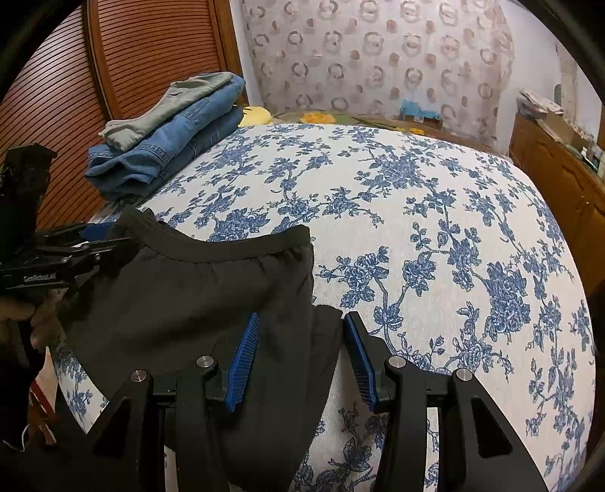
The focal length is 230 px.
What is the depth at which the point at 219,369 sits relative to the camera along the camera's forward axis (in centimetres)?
7.2

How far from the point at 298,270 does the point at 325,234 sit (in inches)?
1.88

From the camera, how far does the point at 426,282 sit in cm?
13.4

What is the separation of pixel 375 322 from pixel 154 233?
0.581 ft

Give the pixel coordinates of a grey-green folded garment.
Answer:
(169, 102)

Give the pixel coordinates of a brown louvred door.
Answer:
[125,64]

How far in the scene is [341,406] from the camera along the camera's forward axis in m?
0.095

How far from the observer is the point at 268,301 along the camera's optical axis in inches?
5.08

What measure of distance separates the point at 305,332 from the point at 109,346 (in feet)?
0.441

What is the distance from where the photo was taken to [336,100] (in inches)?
63.92

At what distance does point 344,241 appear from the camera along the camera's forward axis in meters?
0.165

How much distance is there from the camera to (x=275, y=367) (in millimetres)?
105

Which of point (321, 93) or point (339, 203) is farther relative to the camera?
point (321, 93)

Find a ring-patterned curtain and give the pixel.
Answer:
(377,56)

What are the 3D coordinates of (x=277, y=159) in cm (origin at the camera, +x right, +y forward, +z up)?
(-2.7, 26.3, 11.8)

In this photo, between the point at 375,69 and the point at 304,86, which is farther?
the point at 304,86

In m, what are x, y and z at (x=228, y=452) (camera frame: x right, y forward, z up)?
(-0.033, 0.076, -0.090)

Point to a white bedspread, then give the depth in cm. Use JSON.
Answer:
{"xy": [435, 235], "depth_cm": 15.9}

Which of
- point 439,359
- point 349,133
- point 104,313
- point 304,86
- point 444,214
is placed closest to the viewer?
point 439,359

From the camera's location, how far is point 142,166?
0.750 feet

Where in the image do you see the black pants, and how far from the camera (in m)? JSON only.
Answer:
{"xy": [181, 299], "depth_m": 0.130}

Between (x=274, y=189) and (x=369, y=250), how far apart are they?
0.373 ft
